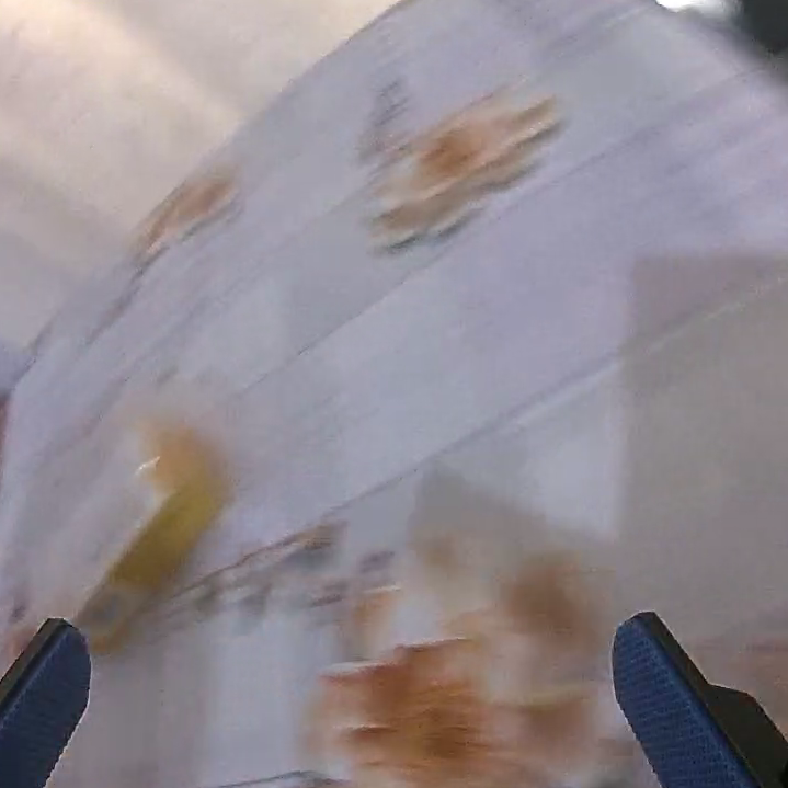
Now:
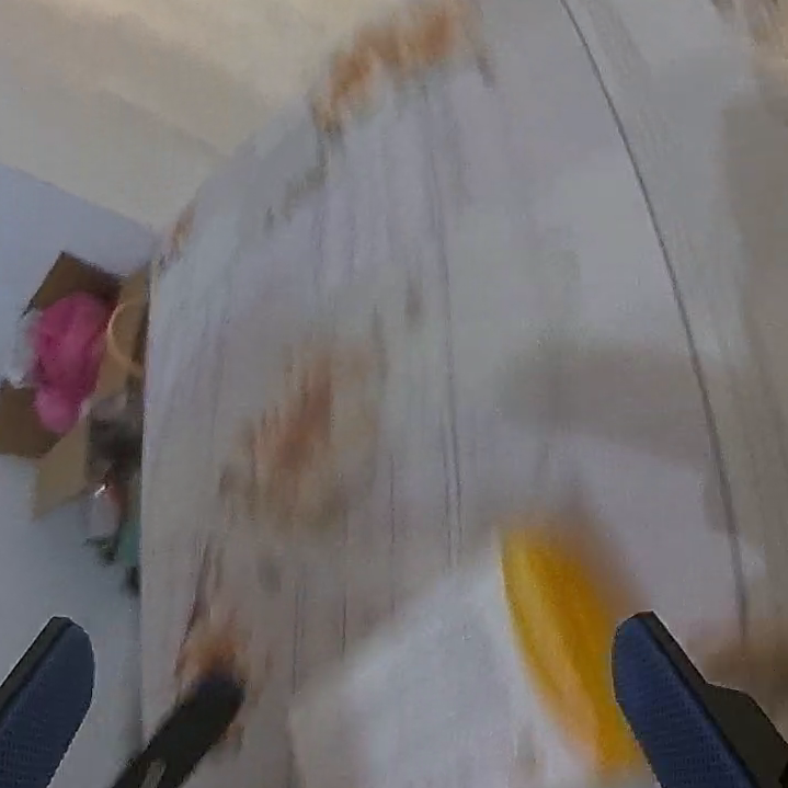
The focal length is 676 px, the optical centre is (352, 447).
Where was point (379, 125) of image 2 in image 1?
[166, 263]
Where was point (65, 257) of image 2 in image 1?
out of view
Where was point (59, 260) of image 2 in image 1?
out of view
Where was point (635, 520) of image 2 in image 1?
[250, 495]
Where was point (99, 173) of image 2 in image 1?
out of view
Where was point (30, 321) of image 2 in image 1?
out of view
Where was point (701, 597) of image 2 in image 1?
[279, 532]
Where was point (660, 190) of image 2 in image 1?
[296, 296]
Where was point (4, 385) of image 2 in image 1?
out of view
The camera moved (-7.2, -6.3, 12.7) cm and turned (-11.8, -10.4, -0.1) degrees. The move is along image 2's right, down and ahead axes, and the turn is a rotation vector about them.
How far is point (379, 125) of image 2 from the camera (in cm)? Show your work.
In image 1: (166, 263)
Lens distortion: too large to triangulate
Estimated depth ≈ 35.8 cm
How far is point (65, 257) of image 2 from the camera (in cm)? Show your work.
In image 1: out of view, so can't triangulate
Estimated depth ≈ 118.9 cm
